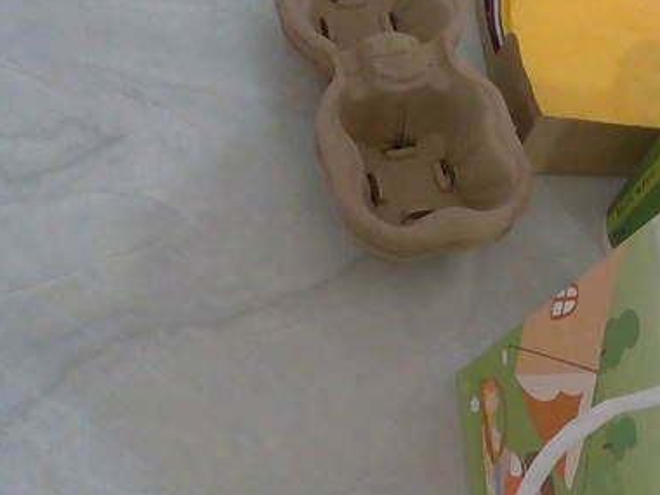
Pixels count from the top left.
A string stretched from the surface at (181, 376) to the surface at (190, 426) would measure 26 mm.
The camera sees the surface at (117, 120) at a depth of 404 mm.
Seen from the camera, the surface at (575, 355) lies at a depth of 234 mm.
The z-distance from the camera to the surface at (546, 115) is 372 mm.
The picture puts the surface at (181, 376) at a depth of 348 mm.
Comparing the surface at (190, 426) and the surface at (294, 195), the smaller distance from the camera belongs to the surface at (190, 426).
